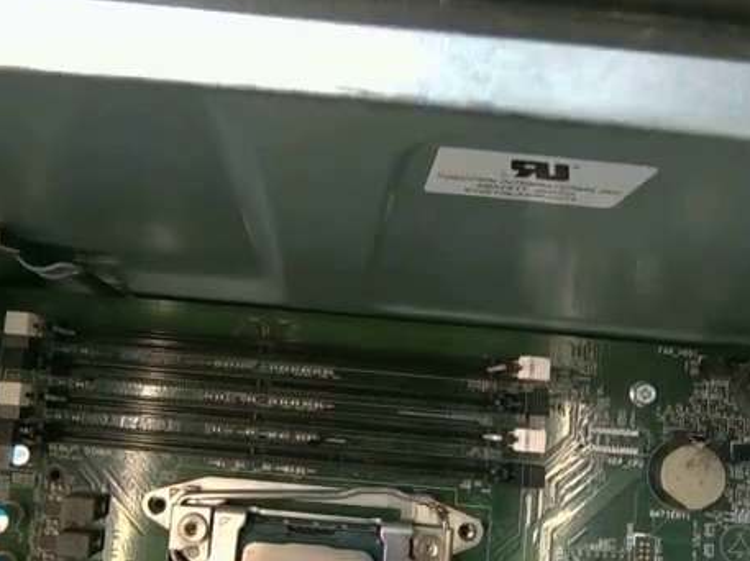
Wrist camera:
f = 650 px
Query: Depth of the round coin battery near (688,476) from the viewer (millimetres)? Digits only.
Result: 194
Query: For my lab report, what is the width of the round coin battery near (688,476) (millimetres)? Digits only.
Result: 23
